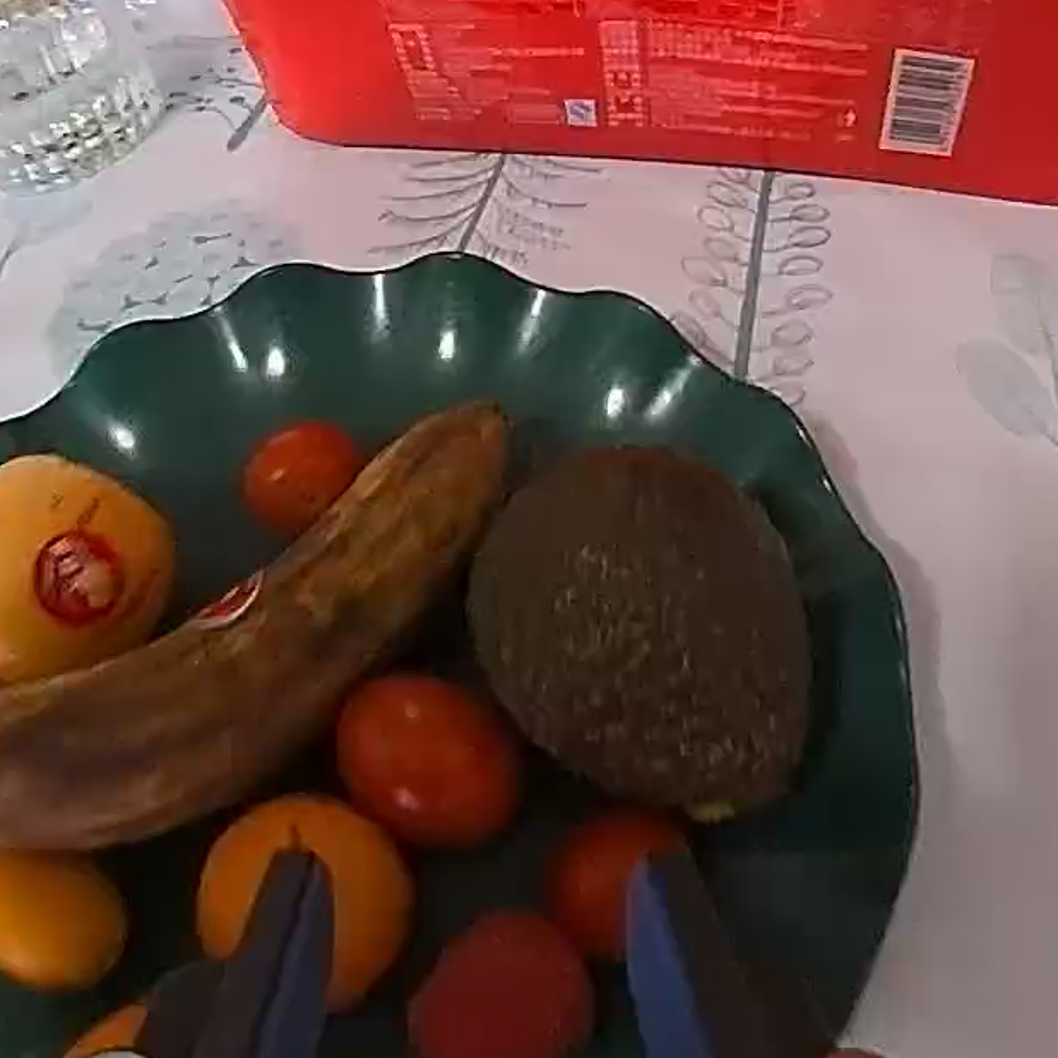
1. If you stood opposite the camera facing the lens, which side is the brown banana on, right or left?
Right.
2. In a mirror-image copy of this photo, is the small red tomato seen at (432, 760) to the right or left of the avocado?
Right.
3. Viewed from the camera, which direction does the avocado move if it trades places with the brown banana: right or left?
Left.
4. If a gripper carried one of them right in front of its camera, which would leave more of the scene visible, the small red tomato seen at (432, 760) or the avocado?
The small red tomato.
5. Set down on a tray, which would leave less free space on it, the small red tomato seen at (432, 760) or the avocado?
The avocado.
